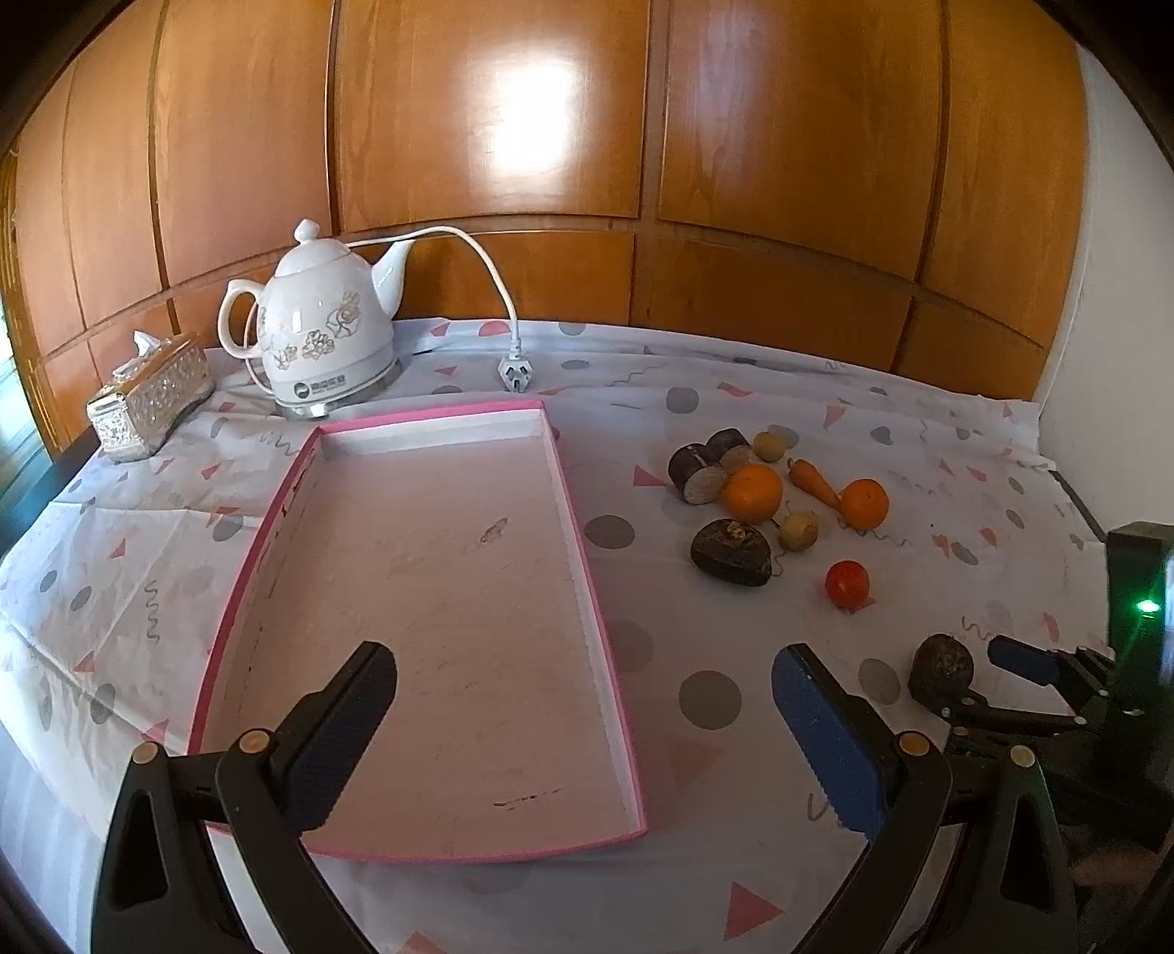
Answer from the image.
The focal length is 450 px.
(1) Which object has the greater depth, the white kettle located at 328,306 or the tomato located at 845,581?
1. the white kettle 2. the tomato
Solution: 1. the white kettle
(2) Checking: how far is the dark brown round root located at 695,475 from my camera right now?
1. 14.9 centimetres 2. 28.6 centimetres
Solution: 2. 28.6 centimetres
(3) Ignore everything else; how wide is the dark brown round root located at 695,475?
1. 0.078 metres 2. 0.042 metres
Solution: 2. 0.042 metres
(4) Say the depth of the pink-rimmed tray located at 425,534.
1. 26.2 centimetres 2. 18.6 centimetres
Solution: 1. 26.2 centimetres
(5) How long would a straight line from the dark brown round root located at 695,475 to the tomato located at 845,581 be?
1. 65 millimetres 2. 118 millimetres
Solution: 2. 118 millimetres
